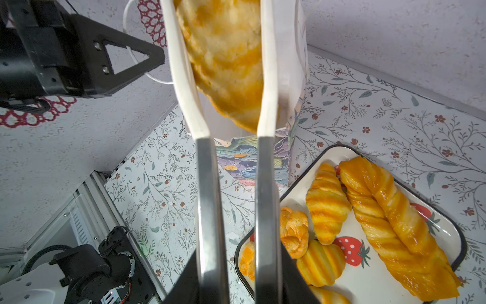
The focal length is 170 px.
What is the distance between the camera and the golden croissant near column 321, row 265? 29.5 centimetres
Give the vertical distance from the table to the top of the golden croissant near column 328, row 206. 6.0 centimetres
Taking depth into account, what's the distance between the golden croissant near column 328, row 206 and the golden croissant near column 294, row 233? 8.1 centimetres
